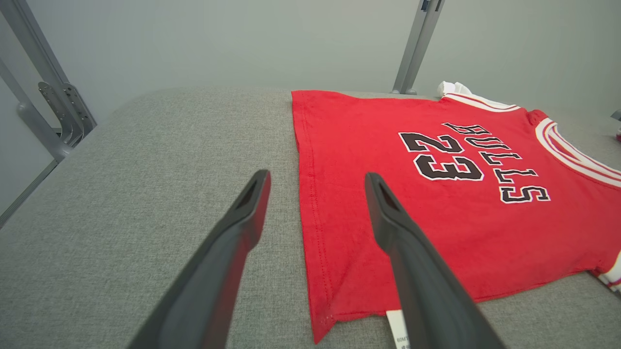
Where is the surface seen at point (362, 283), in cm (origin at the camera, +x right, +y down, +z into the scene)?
(3.9, 8.4, 17.8)

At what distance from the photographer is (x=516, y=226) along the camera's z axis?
229 millimetres

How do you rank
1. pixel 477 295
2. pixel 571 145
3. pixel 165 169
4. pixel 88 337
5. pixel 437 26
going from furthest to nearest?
pixel 437 26 > pixel 571 145 > pixel 165 169 > pixel 477 295 > pixel 88 337

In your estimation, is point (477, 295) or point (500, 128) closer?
point (477, 295)

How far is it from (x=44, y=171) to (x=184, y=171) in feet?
1.969

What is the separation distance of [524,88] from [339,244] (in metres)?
0.980

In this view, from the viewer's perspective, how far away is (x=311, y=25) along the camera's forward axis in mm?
574

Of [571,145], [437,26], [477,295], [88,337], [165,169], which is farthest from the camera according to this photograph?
[437,26]

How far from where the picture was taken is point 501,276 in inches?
7.48

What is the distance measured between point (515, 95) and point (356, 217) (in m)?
0.943

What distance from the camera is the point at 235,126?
0.314 metres

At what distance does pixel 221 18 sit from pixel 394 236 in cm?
63.3

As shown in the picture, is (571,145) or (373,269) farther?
(571,145)

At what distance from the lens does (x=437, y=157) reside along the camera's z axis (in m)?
0.291

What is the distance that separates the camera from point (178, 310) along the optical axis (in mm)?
55

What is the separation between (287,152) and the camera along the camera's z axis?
0.282 meters

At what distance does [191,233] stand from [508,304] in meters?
0.265

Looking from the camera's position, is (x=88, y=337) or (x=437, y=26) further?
(x=437, y=26)

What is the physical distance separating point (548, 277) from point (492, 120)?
266 millimetres

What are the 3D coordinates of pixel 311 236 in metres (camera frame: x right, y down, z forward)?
(0.001, 0.057, 0.205)

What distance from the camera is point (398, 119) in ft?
1.151

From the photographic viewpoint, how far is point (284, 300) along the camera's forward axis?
175 millimetres

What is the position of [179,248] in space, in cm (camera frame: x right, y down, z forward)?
(-10.7, 6.4, 19.4)
